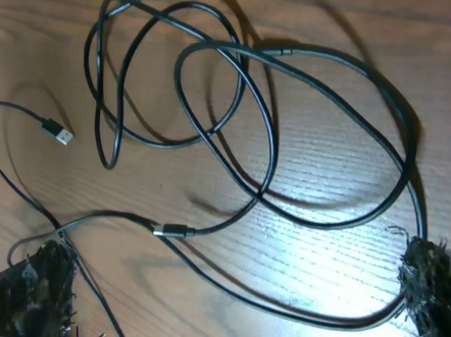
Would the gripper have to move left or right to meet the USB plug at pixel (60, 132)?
left
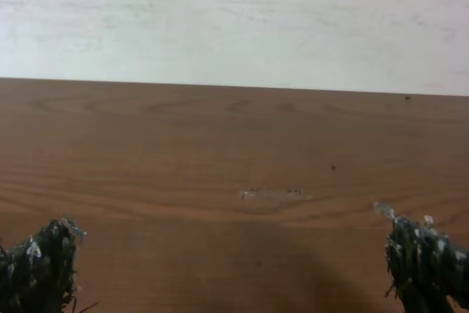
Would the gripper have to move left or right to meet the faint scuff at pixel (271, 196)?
right
